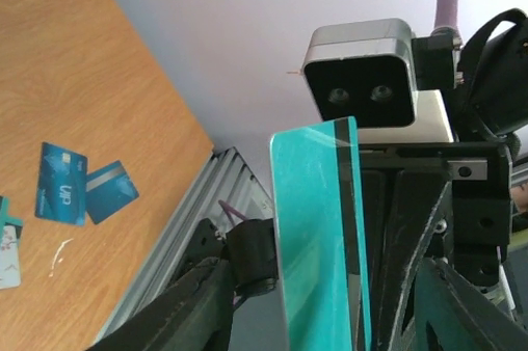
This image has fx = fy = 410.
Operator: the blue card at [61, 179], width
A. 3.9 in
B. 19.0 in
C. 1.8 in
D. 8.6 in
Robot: C. 1.8 in
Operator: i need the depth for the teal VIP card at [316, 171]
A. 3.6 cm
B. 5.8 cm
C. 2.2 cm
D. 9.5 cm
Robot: D. 9.5 cm
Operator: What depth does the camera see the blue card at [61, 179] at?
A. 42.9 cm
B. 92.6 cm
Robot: A. 42.9 cm
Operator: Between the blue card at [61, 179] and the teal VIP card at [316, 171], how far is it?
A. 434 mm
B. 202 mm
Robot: A. 434 mm
